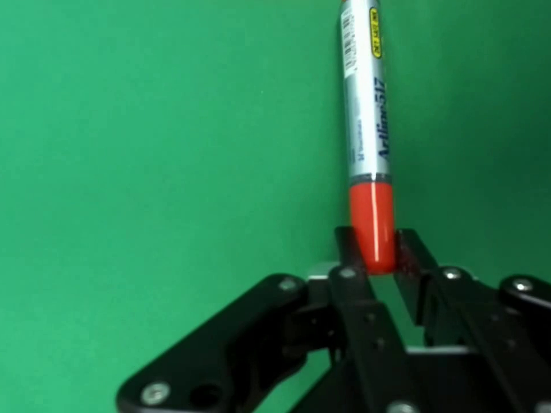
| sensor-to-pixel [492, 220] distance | 0.206 m |
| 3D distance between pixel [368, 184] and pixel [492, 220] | 0.083 m |
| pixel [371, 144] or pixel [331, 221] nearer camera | Pixel [371, 144] |
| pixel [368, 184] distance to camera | 0.168 m |
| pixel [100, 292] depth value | 0.236 m |
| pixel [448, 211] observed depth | 0.208 m |
